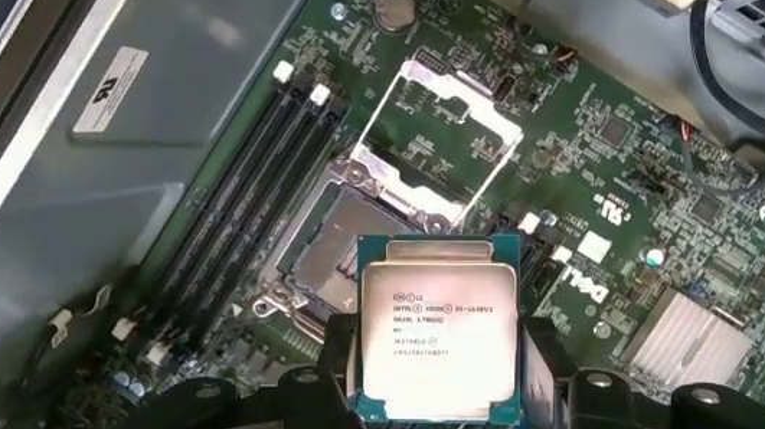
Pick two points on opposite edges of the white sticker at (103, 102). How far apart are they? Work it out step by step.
Physical size ~ 3.0 cm
Edge pixels: (87, 131), (135, 49)
Size in the image = sqrt((135 - 87)**2 + (131 - 49)**2) = 95 px
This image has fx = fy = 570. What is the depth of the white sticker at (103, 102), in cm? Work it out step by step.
Depth = focal length * physical size / size in the image = 570 * 3.0 / 95 = 18.0 cm
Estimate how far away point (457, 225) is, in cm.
27.6
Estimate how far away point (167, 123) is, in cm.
22.4
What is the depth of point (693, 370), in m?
0.269
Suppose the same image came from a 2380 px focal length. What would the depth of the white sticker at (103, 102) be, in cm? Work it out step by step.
Depth = focal length * physical size / size in the image = 2380 * 3.0 / 95 = 75.2 cm
